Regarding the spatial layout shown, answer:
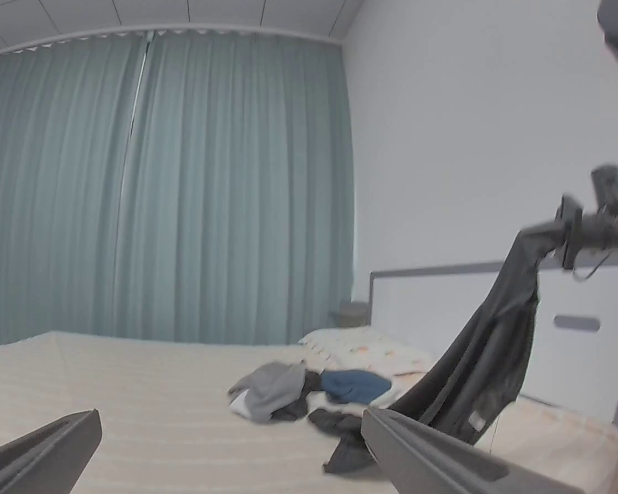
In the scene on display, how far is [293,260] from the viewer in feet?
6.596

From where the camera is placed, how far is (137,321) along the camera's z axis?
1.607 metres

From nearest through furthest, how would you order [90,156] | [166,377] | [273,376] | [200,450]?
1. [200,450]
2. [273,376]
3. [166,377]
4. [90,156]

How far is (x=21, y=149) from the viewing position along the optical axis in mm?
1437

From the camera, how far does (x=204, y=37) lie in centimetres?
204.0

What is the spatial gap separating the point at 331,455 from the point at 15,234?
238.3 centimetres

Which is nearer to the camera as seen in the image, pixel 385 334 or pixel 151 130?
pixel 385 334

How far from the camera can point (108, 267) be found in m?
1.584

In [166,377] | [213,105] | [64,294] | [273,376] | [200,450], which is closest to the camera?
[200,450]

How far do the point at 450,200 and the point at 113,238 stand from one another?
1969 millimetres

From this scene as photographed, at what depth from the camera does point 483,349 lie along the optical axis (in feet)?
1.386

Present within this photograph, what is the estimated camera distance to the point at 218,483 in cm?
37.3

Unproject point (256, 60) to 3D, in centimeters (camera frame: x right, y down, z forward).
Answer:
(-35.3, -156.0, 214.6)

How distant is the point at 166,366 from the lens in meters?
0.963

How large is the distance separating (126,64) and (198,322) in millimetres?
2151

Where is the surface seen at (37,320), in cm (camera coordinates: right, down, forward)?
(-186.3, 49.4, 135.2)

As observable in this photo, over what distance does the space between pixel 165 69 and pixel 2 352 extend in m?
2.245

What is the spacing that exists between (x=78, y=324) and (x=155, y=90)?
72.93 inches

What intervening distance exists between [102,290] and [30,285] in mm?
597

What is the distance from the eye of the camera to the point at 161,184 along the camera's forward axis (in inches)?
69.87

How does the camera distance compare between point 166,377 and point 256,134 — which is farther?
point 256,134

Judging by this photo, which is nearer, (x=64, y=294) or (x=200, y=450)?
(x=200, y=450)

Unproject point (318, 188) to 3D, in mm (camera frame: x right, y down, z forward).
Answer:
(76, -433, 2145)
